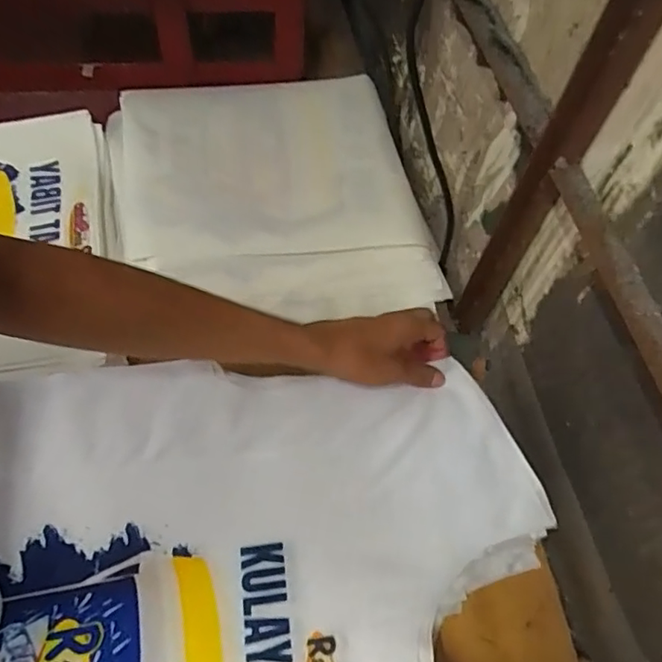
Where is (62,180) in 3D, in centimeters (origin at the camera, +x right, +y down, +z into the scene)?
(-33.4, -18.8, 70.2)

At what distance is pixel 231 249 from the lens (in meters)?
0.651

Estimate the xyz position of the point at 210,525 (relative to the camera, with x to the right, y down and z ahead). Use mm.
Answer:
(-97, 157, 456)

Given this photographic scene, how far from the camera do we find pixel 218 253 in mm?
648

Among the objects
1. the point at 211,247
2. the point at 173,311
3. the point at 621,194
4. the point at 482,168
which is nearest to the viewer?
the point at 621,194

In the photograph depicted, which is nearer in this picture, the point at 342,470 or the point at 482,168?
the point at 342,470

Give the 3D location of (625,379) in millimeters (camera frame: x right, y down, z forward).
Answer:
(214, 35, 409)

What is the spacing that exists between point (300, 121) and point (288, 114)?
25 mm

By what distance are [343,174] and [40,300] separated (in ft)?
1.381

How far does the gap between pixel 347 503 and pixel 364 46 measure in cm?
79.8

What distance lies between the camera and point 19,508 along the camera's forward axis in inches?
17.88

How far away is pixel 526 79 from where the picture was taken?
0.499m

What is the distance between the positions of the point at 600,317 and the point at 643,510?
5.68 inches

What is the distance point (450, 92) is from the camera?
2.150 ft

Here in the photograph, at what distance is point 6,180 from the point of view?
2.287ft

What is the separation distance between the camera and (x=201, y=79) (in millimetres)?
818

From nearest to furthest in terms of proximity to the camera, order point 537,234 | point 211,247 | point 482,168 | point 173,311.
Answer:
1. point 173,311
2. point 537,234
3. point 482,168
4. point 211,247

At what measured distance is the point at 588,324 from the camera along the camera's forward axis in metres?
0.443

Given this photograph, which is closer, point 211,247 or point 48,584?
point 48,584

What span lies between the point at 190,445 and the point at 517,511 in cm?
27.8

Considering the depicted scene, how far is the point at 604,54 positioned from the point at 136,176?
52.5 centimetres

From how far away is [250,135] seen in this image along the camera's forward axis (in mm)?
739

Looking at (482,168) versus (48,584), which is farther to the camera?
(482,168)
